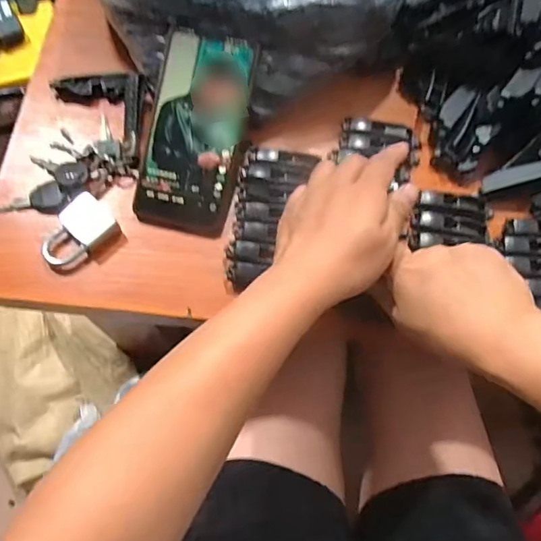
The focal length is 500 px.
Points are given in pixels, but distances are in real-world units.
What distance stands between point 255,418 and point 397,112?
1.093 feet

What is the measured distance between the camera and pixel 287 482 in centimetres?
45.4

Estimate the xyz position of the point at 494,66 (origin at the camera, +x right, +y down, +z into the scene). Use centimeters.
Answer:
(20.1, -18.3, 44.6)

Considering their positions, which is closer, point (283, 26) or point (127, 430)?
point (127, 430)

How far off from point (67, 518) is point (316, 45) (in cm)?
39.5

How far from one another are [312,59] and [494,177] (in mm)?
195

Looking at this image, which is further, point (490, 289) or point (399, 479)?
point (399, 479)

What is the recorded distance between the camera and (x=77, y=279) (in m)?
0.41

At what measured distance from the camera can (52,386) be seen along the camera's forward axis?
2.762ft

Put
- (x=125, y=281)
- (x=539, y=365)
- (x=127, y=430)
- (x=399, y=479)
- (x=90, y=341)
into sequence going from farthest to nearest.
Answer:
(x=90, y=341) > (x=399, y=479) > (x=125, y=281) > (x=539, y=365) > (x=127, y=430)

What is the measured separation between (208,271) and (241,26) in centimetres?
20.7

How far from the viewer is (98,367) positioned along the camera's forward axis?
79.8 cm

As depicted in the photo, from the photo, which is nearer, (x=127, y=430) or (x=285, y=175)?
(x=127, y=430)

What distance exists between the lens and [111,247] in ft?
1.39

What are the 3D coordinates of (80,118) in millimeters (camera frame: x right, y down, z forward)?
(-180, -144, 470)

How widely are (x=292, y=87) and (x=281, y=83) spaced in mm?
12

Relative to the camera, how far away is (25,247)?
16.20 inches

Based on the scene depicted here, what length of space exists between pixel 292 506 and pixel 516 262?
290mm

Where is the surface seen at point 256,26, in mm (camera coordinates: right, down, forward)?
(-12, -204, 416)

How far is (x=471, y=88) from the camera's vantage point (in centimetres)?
45.6

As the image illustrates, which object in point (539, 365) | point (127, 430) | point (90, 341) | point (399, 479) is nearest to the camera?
point (127, 430)

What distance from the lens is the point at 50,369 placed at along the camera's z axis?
0.86m

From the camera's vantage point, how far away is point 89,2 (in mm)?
513
